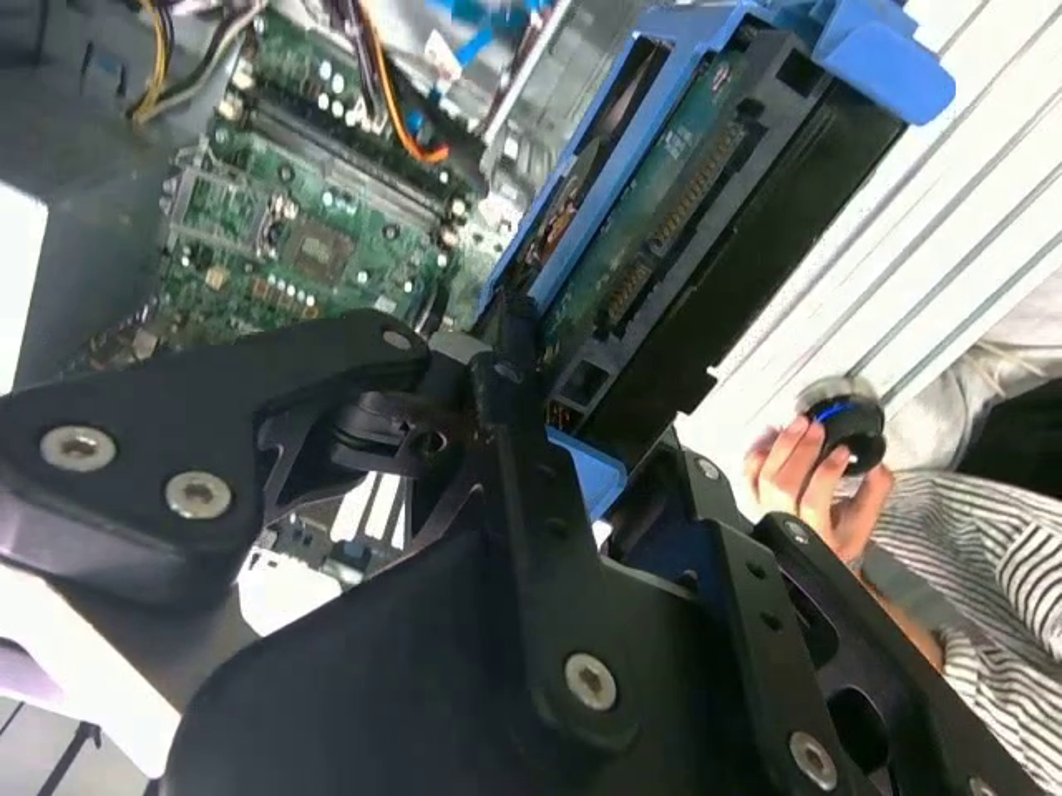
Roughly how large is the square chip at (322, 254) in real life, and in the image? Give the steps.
Physical size ≈ 4.0 cm
Edges: (290, 239), (345, 265)
Size in the image = √((345 - 290)² + (265 - 239)²) = 61 px
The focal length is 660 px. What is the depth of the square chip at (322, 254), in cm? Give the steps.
Depth = focal length × physical size / size in the image = 660 × 4.0 / 61 = 43.3 cm
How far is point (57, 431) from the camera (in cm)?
6.5
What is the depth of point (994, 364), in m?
0.74
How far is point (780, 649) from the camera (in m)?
0.08
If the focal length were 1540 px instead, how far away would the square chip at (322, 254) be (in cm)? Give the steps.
Depth = focal length × physical size / size in the image = 1540 × 4.0 / 61 = 101.0 cm
